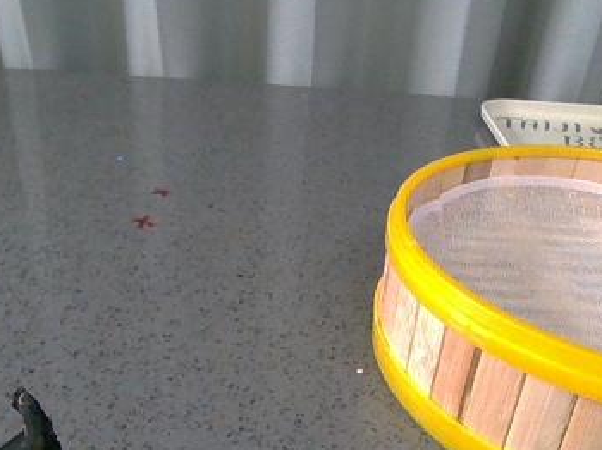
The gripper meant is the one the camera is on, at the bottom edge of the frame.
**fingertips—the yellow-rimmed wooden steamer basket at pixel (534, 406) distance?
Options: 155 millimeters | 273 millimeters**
155 millimeters

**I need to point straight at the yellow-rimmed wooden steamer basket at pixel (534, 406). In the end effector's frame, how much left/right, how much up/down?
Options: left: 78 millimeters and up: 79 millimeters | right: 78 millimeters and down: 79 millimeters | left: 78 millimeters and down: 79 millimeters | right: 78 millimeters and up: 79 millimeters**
right: 78 millimeters and down: 79 millimeters

